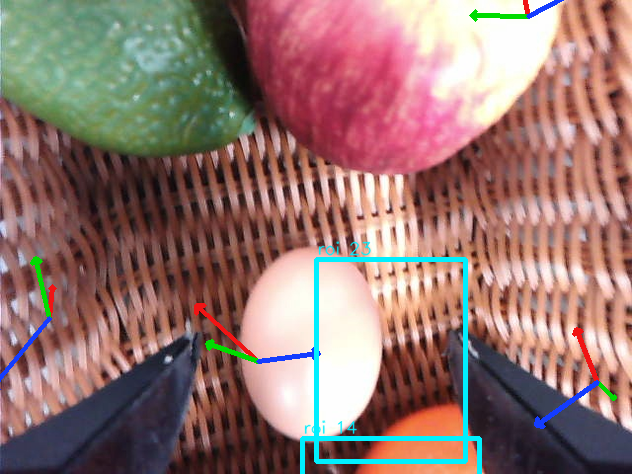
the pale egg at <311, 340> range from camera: 4.8 in
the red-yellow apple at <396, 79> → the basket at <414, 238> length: 3.3 in
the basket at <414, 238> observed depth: 6.4 in
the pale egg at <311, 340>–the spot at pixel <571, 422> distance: 2.5 in
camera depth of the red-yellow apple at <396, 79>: 3.3 in
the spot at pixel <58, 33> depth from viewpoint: 3.7 in
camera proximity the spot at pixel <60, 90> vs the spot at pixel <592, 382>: The spot at pixel <60, 90>
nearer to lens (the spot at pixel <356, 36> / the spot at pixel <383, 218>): The spot at pixel <356, 36>
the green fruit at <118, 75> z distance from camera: 3.9 in
